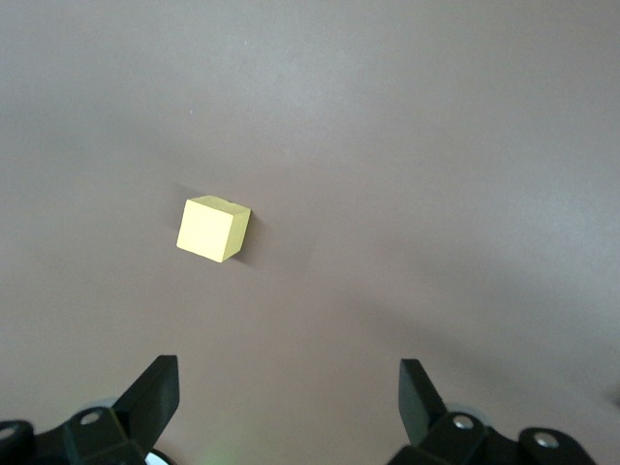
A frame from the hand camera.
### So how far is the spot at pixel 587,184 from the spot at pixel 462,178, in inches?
5 in.

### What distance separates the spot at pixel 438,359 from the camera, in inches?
19 in.

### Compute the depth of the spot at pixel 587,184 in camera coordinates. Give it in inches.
16 in.

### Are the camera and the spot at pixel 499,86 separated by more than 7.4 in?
Yes.

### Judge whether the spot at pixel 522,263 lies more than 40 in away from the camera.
No.

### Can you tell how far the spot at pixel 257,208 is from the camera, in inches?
19 in.

